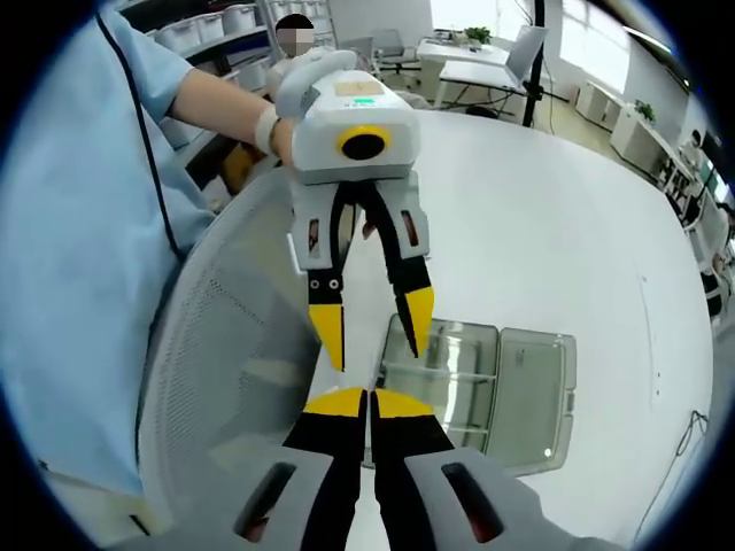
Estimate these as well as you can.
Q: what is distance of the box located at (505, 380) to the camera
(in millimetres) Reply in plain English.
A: Maybe 209 millimeters.
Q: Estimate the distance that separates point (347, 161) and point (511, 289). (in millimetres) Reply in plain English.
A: It comes to 270 millimeters.
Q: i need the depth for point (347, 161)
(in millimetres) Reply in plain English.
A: Its depth is about 125 millimeters.
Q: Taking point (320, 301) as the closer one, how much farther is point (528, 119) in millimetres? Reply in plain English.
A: by 445 millimeters
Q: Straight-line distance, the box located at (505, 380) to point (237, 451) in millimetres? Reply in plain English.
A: It's about 326 millimeters.
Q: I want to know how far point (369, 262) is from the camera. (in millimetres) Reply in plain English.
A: It's 334 millimeters away.
